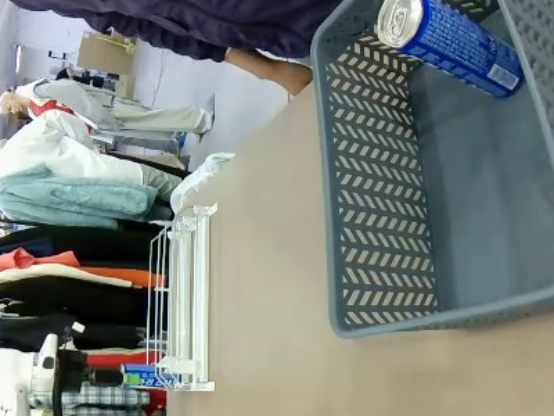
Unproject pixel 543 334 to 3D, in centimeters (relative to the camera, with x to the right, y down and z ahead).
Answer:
(24.6, 10.6, 40.8)

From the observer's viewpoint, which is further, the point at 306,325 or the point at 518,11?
the point at 306,325

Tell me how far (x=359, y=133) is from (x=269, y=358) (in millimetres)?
442

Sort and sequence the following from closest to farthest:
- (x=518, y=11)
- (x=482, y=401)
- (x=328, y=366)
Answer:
(x=518, y=11) → (x=482, y=401) → (x=328, y=366)

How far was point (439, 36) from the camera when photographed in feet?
1.252

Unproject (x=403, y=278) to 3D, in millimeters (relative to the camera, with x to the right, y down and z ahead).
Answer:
(128, 67, 493)

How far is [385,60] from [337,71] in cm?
8.1

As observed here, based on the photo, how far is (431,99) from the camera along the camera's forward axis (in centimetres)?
55.6

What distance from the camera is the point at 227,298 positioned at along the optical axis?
3.145ft

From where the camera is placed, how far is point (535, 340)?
416 mm

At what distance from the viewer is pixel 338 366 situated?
679 millimetres

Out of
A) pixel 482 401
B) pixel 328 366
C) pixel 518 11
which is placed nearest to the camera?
pixel 518 11

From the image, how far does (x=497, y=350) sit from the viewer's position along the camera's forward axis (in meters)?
0.464

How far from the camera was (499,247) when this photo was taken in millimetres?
449

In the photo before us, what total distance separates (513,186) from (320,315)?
1.170ft

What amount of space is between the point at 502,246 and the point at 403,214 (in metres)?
0.111

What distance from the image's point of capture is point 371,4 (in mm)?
465

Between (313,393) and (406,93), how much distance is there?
44.3cm

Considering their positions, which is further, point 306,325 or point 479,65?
point 306,325

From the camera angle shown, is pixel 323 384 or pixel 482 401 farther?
pixel 323 384

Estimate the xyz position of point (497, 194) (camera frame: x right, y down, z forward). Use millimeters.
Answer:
(213, -17, 458)

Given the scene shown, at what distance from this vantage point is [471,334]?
508mm

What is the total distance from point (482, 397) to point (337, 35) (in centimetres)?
39.5
